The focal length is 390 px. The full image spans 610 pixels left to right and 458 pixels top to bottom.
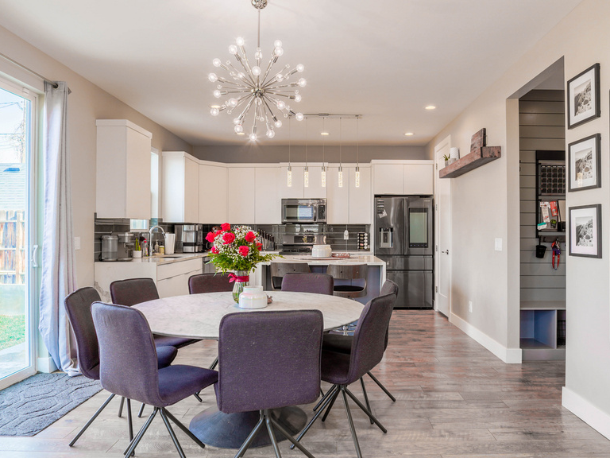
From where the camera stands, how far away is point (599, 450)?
1.97 meters

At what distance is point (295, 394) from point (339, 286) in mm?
2636

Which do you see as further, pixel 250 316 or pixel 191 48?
pixel 191 48

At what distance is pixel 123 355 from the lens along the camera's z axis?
5.90 ft

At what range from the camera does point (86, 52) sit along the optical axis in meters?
3.26

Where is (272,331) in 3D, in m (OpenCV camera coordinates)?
(-0.13, 0.42, 1.62)

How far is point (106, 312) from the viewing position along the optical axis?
180cm

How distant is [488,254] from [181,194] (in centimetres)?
407

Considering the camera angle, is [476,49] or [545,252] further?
[545,252]

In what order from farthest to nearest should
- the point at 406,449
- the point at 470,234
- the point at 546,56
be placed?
the point at 470,234, the point at 546,56, the point at 406,449

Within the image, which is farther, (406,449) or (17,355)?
(17,355)

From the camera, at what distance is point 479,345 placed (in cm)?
391

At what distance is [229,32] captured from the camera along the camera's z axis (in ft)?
9.41

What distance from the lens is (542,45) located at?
9.22ft

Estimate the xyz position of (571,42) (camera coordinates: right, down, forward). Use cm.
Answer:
(178, -124, 247)

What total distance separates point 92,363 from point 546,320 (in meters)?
3.76

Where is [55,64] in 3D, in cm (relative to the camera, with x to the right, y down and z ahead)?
(-209, -139, 344)

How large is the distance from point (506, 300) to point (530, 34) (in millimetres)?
2153

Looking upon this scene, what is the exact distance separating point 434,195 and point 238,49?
3844mm

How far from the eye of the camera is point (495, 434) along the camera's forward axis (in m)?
2.17

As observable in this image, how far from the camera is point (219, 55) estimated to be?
325 cm

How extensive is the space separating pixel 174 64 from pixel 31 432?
9.30 feet

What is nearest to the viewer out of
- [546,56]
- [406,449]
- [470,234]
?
[406,449]
